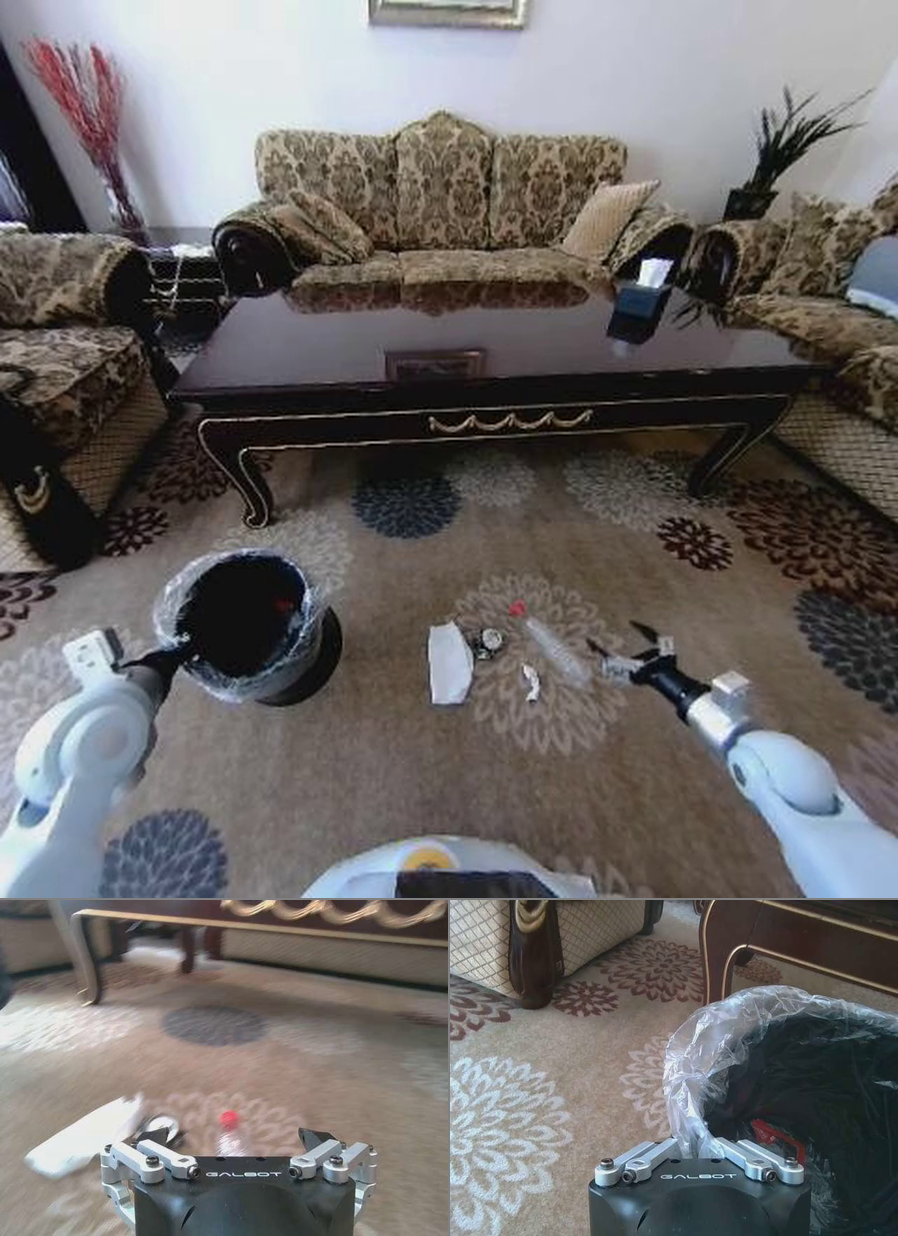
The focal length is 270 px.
Distance from the red cap at x=228, y=1121 to the white wrapper at x=85, y=1135?
A. 24.6 cm B. 44.7 cm
Answer:
A
In this picture, how far from the camera is the red cap at x=228, y=1121?
A. 92.1 cm B. 24.4 cm C. 47.5 cm
Answer:
C
Which object, pixel x=426, y=983 or pixel x=248, y=1041, has more distance to the camera?
A. pixel x=426, y=983 B. pixel x=248, y=1041
Answer:
A
Find the depth of the white wrapper at x=85, y=1135.
A. 46.3 cm B. 27.1 cm
Answer:
A
How far does the camera sit from pixel x=139, y=942?
A. 246.0 cm B. 170.1 cm
Answer:
A
I need to know which of pixel x=66, y=1028 and pixel x=132, y=1065 is farther from the camera.
A. pixel x=66, y=1028 B. pixel x=132, y=1065
Answer:
A
